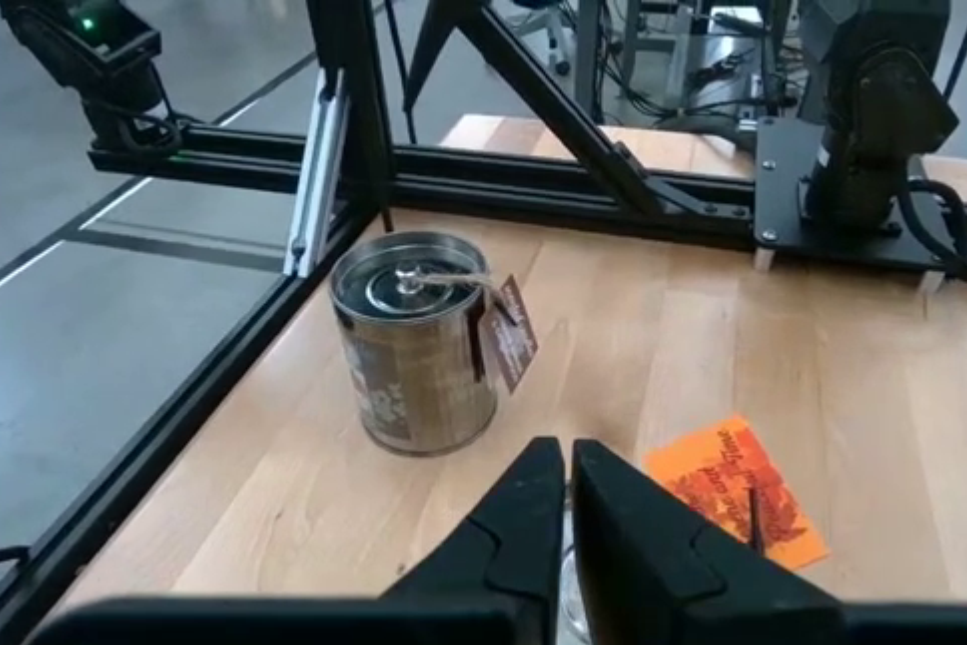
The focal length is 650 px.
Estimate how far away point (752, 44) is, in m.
2.670
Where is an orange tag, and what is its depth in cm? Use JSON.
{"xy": [716, 462], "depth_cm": 20.3}
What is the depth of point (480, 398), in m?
0.333
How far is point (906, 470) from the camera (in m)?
0.322
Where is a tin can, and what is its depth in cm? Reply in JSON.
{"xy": [408, 318], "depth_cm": 28.5}
